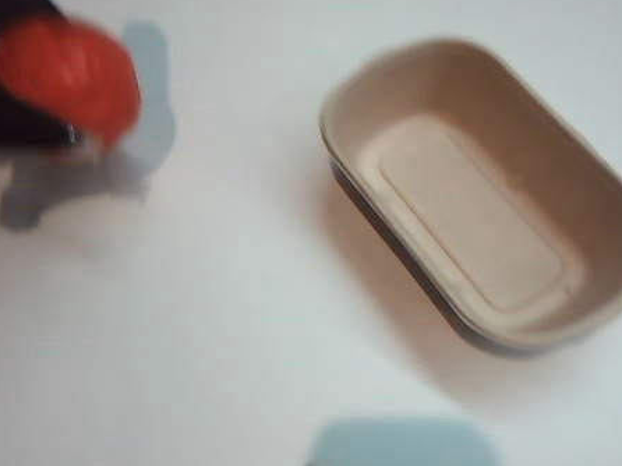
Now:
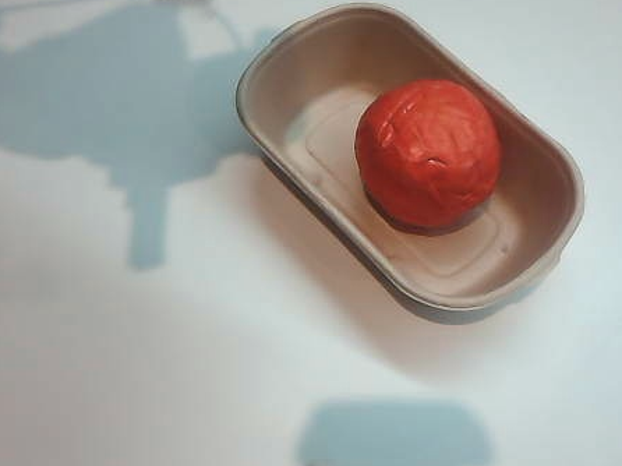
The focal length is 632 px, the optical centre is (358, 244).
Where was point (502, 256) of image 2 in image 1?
[564, 296]
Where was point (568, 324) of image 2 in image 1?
out of view
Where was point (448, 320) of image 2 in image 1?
[502, 353]
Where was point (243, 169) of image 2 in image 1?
[315, 184]
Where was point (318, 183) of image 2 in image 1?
[388, 204]
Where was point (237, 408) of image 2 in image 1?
[286, 413]
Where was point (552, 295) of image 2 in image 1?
[613, 343]
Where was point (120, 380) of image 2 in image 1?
[179, 371]
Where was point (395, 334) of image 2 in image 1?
[447, 361]
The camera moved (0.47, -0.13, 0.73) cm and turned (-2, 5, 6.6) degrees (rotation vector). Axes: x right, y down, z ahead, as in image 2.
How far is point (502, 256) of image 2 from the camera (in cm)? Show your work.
Same point in image 1: (564, 296)
Lens distortion: small
With the camera's turn undone = (564, 296) rotated by (2, -5, -6.6) degrees = (508, 253)
Disparity in x = 508 - 502 = 6 px, too small to triangulate
Estimated depth ≈ 34.7 cm
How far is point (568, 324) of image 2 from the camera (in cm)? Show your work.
Same point in image 1: out of view, so can't triangulate
Estimated depth ≈ 33.4 cm
